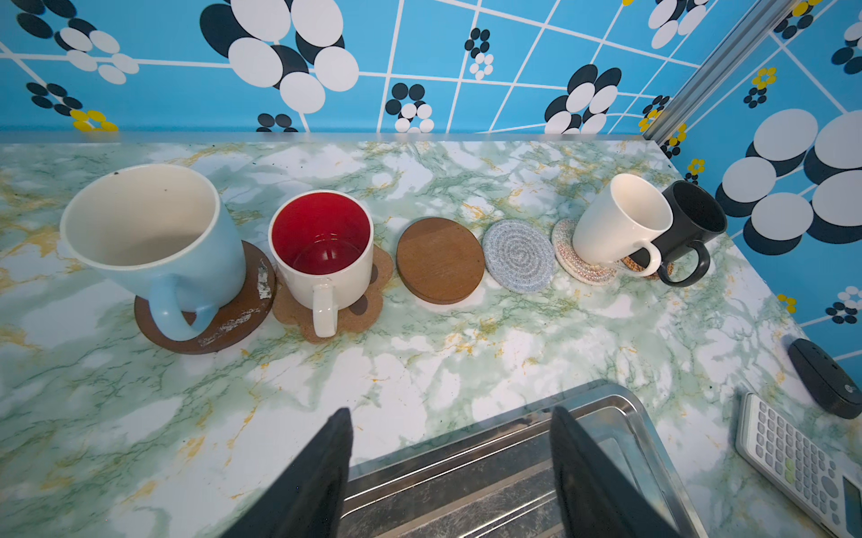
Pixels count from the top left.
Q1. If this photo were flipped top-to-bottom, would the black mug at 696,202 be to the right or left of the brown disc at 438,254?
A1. right

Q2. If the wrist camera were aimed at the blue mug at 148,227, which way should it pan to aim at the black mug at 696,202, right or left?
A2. right

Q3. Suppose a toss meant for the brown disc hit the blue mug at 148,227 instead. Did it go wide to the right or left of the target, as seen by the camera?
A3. left

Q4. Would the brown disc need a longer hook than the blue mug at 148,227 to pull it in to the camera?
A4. yes

